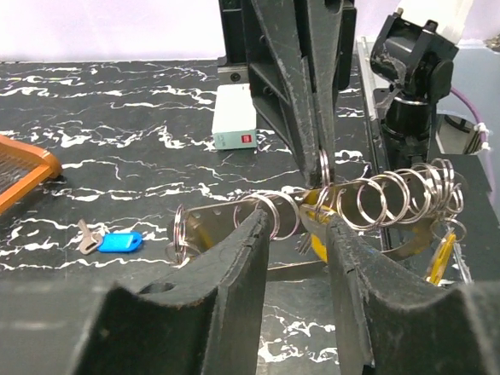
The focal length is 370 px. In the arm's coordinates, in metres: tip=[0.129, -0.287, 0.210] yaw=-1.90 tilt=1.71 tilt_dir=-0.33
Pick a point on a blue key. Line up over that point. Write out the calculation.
Blue key: at (119, 242)
Where the gripper would land: below the picture
Gap right in the picture ≈ -0.192 m
Gap up in the picture ≈ 0.135 m
Picture right, in the arm's axes = (cos(yaw), sin(yaw)) = (cos(-1.90), sin(-1.90)) = (-0.323, -0.946)
Picture up, in the arm's axes = (-sin(yaw), cos(yaw)) = (0.946, -0.323)
Move = gap right × picture right + gap up × picture up = -0.192 × (-0.323, -0.946) + 0.135 × (0.946, -0.323) = (0.190, 0.138) m
Goal = tip + move = (0.129, -0.287) + (0.190, 0.138) = (0.319, -0.149) m
Distance to move = √(0.190² + 0.138²) = 0.235 m
Lined up before the move (within 0.02 m)? 0.235 ≥ 0.02, so no
